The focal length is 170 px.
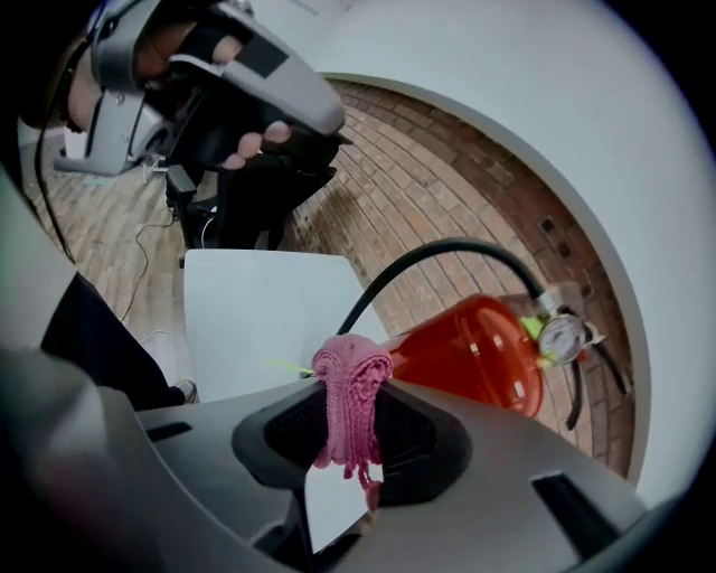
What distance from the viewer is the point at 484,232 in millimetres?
390

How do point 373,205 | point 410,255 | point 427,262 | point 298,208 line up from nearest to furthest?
1. point 410,255
2. point 427,262
3. point 373,205
4. point 298,208

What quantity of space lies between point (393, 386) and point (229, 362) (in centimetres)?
36.5

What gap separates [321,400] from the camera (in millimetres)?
86

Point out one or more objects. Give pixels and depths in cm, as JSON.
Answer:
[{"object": "extinguisher", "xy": [477, 358], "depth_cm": 10.3}, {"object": "pink cloth", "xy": [350, 392], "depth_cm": 8.6}]

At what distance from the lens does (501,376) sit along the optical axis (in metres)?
0.089

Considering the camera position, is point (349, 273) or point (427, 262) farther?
point (349, 273)

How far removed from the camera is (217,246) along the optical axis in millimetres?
612

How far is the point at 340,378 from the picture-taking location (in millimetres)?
89

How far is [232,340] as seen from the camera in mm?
325

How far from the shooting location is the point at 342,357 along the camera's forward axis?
9.6 cm

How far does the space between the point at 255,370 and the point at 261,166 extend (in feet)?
1.789

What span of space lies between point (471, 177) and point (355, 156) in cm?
55.3

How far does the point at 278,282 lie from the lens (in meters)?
0.477

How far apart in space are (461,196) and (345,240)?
0.506 metres

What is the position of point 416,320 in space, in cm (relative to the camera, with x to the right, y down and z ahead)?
(21.9, 8.8, 55.8)

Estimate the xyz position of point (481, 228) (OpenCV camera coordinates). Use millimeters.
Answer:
(364, -187, 395)
